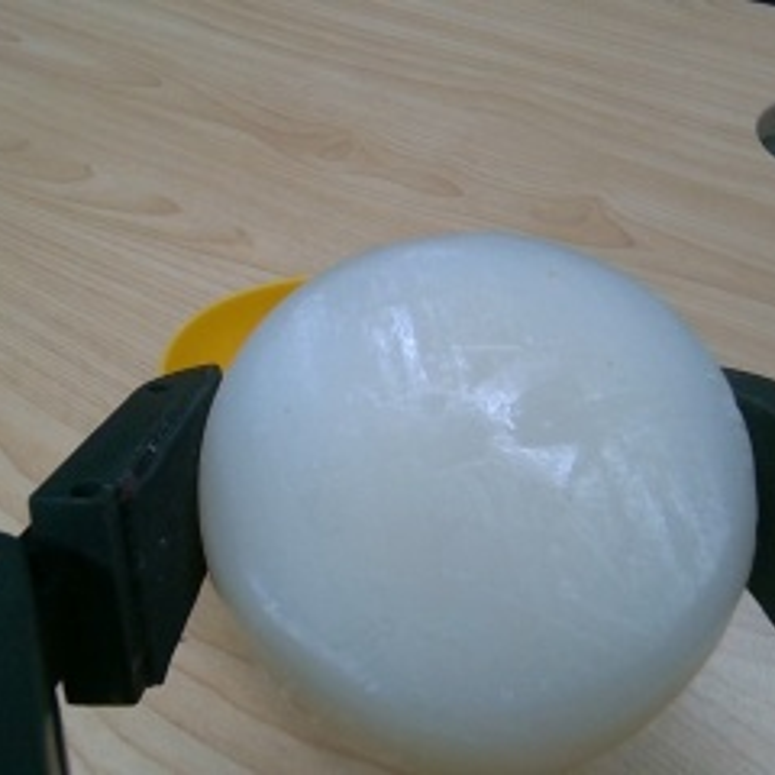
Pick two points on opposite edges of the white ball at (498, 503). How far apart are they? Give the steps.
Real size ≈ 6.2 cm
Endpoints: (201, 503), (754, 503)
Apparent size = 754 − 201 = 553 px
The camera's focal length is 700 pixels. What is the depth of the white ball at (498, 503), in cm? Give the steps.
Distance = focal length × real size ÷ apparent size = 700 × 6.2 ÷ 553 = 7.8 cm
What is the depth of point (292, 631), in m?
0.072
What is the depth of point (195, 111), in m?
0.314
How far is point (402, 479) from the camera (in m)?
0.074
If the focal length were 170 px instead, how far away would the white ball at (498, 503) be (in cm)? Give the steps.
Distance = focal length × real size ÷ apparent size = 170 × 6.2 ÷ 553 = 1.9 cm
